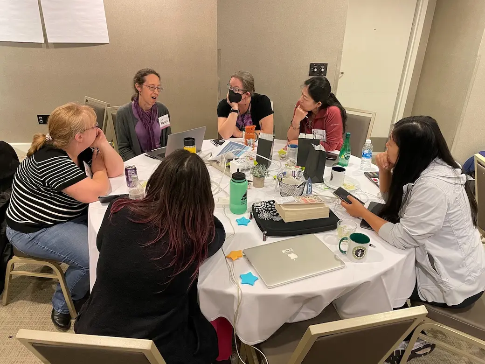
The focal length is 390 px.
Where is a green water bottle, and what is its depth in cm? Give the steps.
Pixel: (238, 193)
Opposite edges: (238, 170), (238, 214)
Size in pixels = 214 - 170 = 44 px
Real size ≈ 19.0 cm
Depth = focal length * real size / size in pixels = 390 * 19.0 / 44 = 168.4 cm
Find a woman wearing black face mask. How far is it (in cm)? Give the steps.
Pixel: (243, 108)
Opposite edges: (241, 136), (244, 71)
Size in pixels = sqrt((244 - 241)^2 + (136 - 71)^2) = 65 px
Real size ≈ 46.8 cm
Depth = focal length * real size / size in pixels = 390 * 46.8 / 65 = 280.8 cm
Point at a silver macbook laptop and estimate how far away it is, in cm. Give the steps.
Pixel: (292, 259)
Opposite edges: (250, 262), (341, 260)
Size in pixels = sqrt((341 - 250)^2 + (262 - 260)^2) = 91 px
Real size ≈ 33.7 cm
Depth = focal length * real size / size in pixels = 390 * 33.7 / 91 = 144.4 cm
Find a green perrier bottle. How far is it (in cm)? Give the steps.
Pixel: (344, 151)
Opposite edges: (342, 166), (348, 132)
Size in pixels = sqrt((348 - 342)^2 + (166 - 132)^2) = 35 px
Real size ≈ 20.1 cm
Depth = focal length * real size / size in pixels = 390 * 20.1 / 35 = 224.0 cm
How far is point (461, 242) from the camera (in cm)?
152.5
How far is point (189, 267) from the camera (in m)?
1.30
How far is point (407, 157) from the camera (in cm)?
154.4
